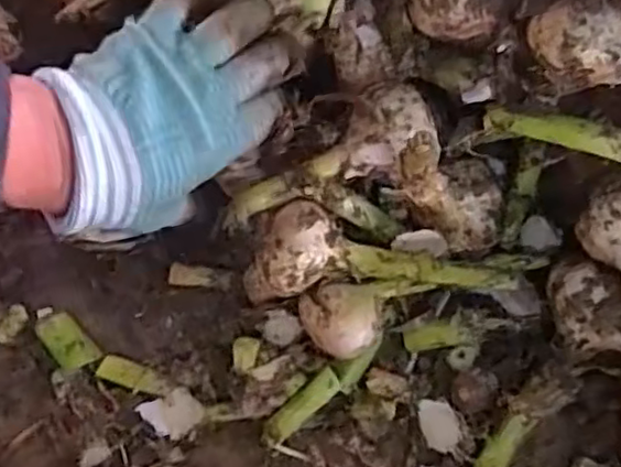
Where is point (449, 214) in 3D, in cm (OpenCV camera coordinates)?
(7.4, -1.0, 37.1)

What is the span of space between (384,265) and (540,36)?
0.14m

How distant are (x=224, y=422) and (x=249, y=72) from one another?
19.0cm

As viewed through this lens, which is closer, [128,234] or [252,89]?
[252,89]

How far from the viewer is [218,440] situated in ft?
1.30

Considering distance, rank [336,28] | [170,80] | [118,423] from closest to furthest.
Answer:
1. [170,80]
2. [336,28]
3. [118,423]

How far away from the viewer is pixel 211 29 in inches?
13.09

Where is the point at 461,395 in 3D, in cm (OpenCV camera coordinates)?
(8.3, 8.9, 38.6)

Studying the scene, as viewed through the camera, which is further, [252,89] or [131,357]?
[131,357]

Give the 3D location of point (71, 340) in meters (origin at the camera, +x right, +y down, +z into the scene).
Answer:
(-0.130, 0.058, 0.398)

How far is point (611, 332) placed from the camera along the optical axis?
0.35 m

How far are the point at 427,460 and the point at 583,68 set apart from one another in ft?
0.71

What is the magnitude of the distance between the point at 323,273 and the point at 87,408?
0.15 m

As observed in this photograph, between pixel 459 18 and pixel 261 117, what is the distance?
0.361 feet

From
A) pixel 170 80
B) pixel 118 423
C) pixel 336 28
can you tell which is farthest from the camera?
pixel 118 423

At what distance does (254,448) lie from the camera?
1.290 ft

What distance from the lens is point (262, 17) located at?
34.9 centimetres

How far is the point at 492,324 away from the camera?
1.267ft

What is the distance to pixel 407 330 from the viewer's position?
385 mm

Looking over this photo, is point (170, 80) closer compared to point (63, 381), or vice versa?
point (170, 80)

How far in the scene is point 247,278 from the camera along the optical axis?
1.313 ft

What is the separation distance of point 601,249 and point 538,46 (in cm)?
10.7

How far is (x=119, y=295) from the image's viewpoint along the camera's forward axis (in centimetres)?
41.7
